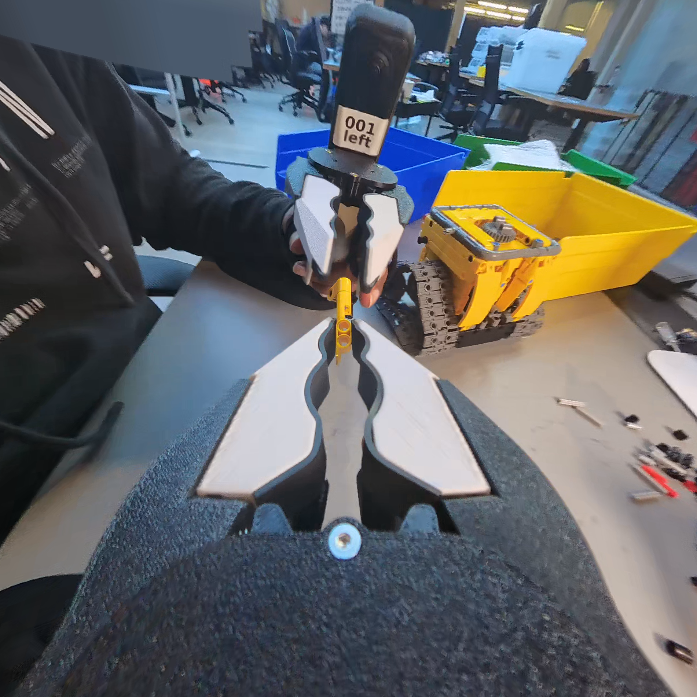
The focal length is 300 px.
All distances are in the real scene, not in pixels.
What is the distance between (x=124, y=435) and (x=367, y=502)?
0.18 metres

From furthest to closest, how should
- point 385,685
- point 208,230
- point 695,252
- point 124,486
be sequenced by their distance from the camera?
point 695,252 > point 208,230 > point 124,486 > point 385,685

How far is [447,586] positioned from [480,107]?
4.03 meters

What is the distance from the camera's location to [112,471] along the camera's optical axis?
0.20 metres

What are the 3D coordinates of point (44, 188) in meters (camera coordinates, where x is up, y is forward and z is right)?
(0.103, 0.191, -0.197)

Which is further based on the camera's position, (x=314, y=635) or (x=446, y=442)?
(x=446, y=442)

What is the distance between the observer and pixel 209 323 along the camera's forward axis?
0.30 metres

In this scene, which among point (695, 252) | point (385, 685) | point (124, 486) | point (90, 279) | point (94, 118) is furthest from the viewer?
point (695, 252)

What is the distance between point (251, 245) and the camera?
345 millimetres

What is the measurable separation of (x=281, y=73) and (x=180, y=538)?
6.86 metres

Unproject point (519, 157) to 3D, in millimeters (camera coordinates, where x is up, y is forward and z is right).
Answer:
(384, 598, 343)

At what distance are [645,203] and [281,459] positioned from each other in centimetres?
64.2

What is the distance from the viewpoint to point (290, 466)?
0.223ft

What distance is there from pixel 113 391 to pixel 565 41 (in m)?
4.67

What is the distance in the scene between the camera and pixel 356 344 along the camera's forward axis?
0.13 m

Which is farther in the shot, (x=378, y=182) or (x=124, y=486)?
(x=378, y=182)

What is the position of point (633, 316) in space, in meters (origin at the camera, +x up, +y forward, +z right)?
(0.044, 0.410, 0.394)

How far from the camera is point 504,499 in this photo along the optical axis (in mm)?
62

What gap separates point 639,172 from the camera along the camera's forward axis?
4089mm

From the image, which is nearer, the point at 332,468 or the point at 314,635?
the point at 314,635

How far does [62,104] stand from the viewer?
217 millimetres

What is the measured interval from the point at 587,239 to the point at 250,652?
42.3cm

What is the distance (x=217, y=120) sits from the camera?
3727 millimetres
